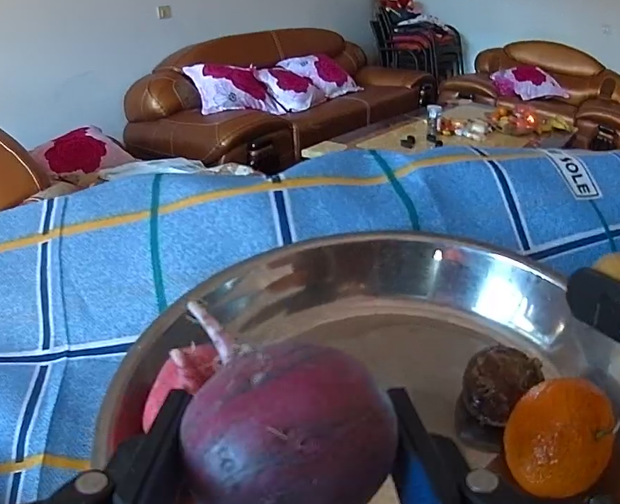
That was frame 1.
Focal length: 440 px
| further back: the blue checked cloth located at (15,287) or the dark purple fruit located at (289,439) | The blue checked cloth |
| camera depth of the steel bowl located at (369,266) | 0.245 m |
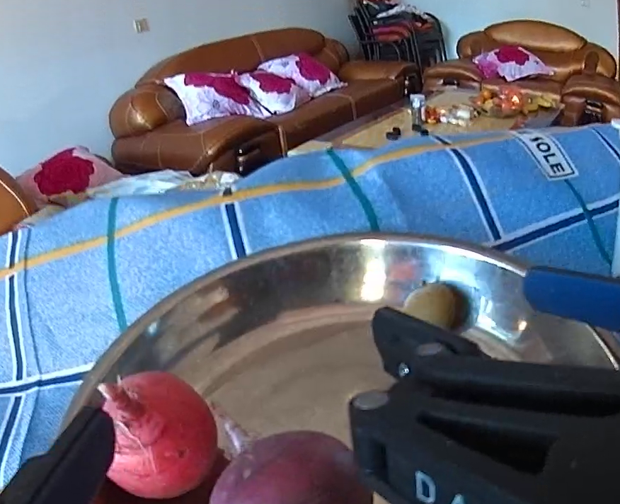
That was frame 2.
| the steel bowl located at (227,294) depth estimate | 0.225 m |
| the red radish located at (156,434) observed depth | 0.133 m |
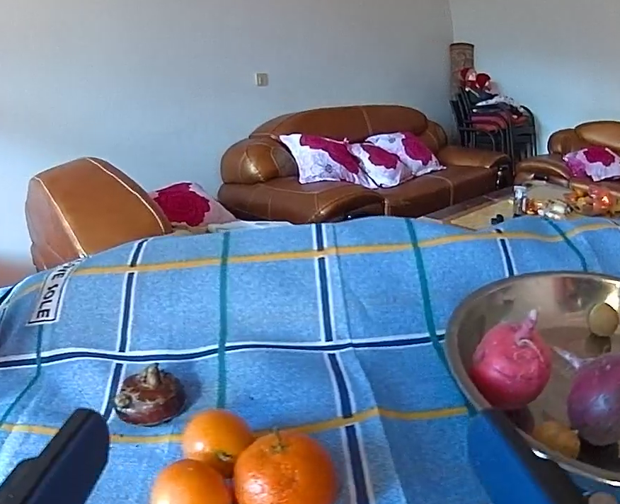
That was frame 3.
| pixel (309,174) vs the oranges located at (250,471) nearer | The oranges located at (250,471) |
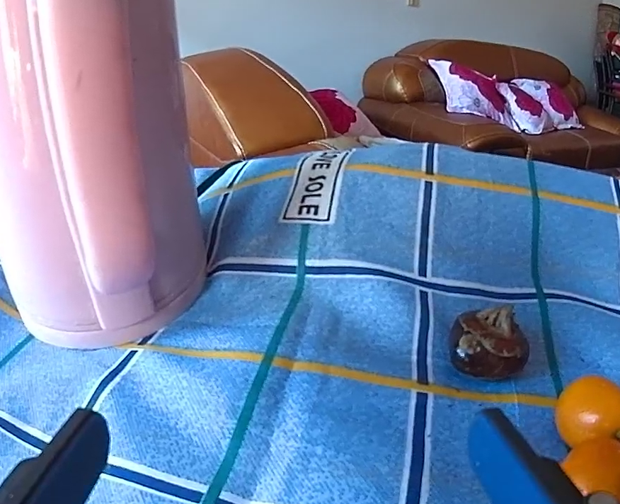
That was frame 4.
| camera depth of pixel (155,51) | 0.190 m |
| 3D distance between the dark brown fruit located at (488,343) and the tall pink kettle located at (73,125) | 0.199 m |
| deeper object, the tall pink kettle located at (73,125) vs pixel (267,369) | Pixel (267,369) |
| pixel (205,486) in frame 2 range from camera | 0.157 m |
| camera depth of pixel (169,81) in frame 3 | 2.373 m |
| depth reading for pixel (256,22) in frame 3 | 2.664 m |
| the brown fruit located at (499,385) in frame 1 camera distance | 0.165 m |
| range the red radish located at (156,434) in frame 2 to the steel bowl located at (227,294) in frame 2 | 0.101 m |
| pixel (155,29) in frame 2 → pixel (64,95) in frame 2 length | 0.770 m |
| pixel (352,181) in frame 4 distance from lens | 0.294 m |
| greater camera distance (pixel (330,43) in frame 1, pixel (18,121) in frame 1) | Pixel (330,43) in frame 1 |
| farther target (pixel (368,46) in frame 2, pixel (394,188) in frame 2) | Pixel (368,46) in frame 2 |
